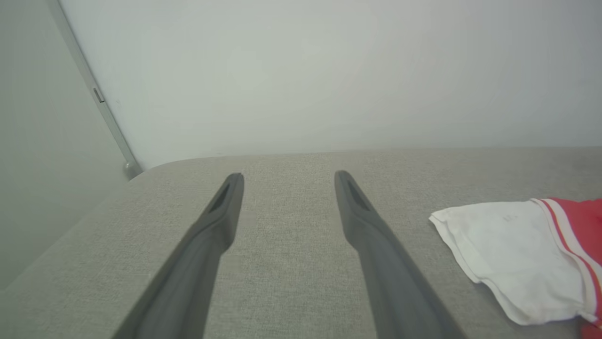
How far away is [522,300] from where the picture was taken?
16.4 centimetres

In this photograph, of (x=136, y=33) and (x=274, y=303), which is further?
(x=136, y=33)

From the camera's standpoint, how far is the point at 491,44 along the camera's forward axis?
18.25 inches

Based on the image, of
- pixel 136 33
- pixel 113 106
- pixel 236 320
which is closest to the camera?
pixel 236 320

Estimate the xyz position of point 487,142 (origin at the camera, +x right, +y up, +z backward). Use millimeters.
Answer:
(474, 48, -563)

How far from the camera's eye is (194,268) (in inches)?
2.54

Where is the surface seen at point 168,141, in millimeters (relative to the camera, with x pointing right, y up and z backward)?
(-392, 61, -685)

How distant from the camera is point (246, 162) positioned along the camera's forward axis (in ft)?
1.368

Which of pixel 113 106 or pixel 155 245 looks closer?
pixel 155 245

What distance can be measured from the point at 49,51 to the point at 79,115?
15.4 centimetres

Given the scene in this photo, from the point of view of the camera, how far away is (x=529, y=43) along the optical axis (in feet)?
1.482

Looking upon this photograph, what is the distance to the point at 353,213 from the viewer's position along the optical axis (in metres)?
0.078

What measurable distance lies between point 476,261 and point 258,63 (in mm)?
537

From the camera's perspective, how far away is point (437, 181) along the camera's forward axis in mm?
301

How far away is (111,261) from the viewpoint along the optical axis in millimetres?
240

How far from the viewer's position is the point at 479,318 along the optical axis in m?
0.159

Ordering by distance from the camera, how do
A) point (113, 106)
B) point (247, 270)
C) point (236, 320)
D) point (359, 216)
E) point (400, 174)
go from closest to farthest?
point (359, 216) → point (236, 320) → point (247, 270) → point (400, 174) → point (113, 106)

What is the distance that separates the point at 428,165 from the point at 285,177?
0.216 metres

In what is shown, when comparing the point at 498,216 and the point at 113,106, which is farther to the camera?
the point at 113,106

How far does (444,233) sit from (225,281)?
215 mm

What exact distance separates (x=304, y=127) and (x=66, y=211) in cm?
61.7

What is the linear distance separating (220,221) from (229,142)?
2.010 ft

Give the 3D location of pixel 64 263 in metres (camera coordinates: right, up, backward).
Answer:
(-0.267, -0.116, -0.246)
